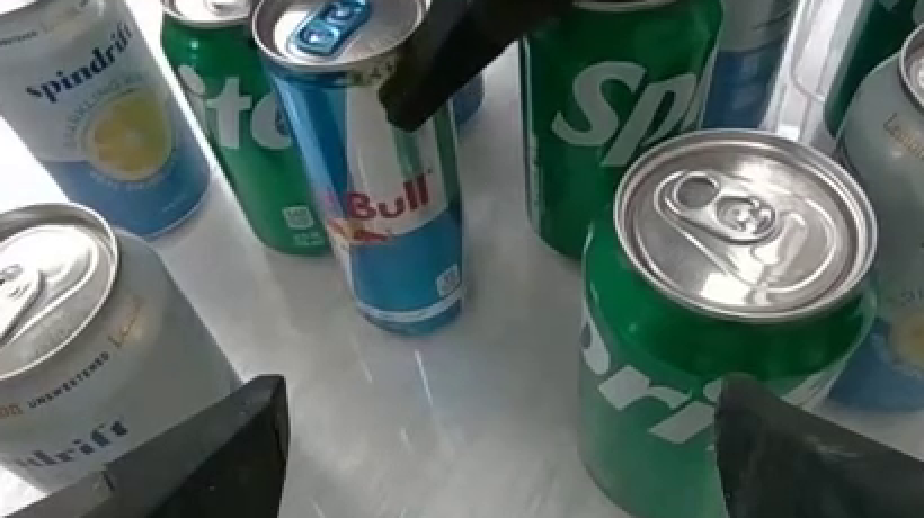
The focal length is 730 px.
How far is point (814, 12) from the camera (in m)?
0.390
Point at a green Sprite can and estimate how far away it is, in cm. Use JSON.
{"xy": [717, 327], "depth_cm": 15.2}
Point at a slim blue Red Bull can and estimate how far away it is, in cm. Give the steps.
Position in the image: (366, 145)
Edge pixels: (300, 158), (453, 133)
Apparent span = sqrt((453 - 300)**2 + (158 - 133)**2) = 155 px
True span ~ 5.1 cm
Distance from the camera = focal length * true span / apparent span = 730 * 5.1 / 155 = 24.0 cm
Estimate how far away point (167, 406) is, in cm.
20.0
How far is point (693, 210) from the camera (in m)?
0.164
